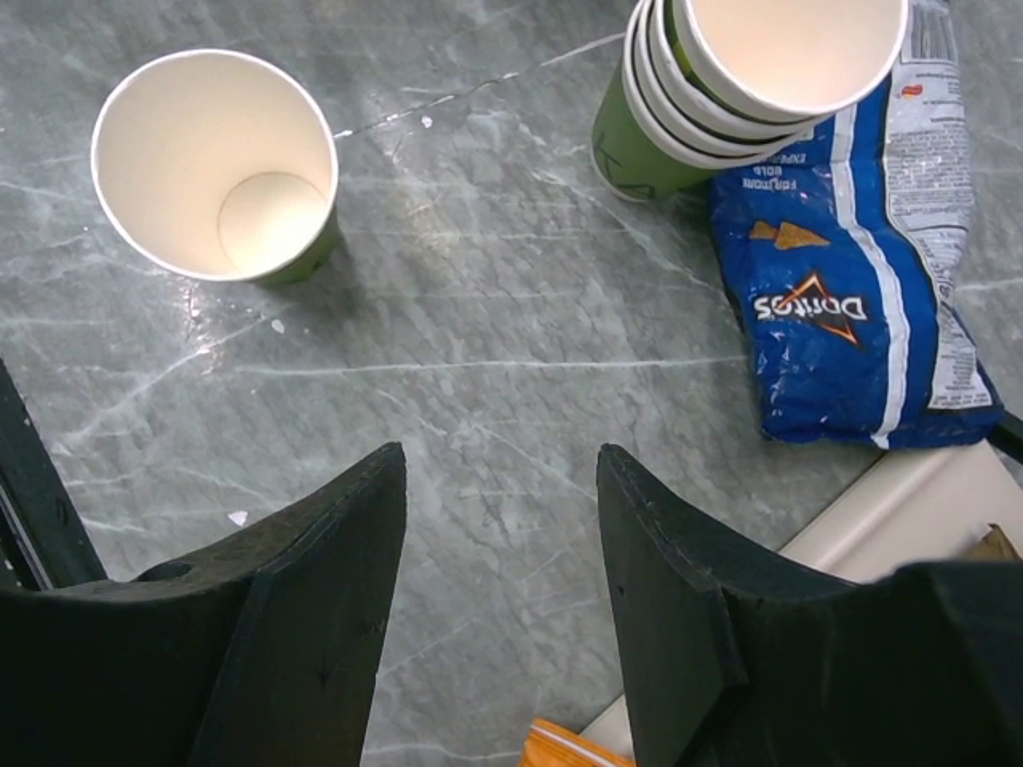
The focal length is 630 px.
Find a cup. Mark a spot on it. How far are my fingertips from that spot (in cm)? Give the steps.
Where the fingertips would meet: pixel (500, 458), depth ≈ 14.9 cm
Cup: pixel (779, 59), depth ≈ 22.1 cm
Forward = object depth - fingertip depth = 22.1 - 14.9 = 7.2 cm
Right of the fingertips ≈ 9.6 cm
Down from the fingertips ≈ -13.2 cm
Straight-line distance = sqrt(forward^2 + right^2 + down^2) = sqrt(7.2^2 + 9.6^2 + (-13.2)^2) = 17.8 cm
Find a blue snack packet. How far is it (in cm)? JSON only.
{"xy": [839, 235], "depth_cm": 35.7}
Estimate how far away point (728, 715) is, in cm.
6.2
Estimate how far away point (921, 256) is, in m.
0.347
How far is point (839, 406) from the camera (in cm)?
32.2
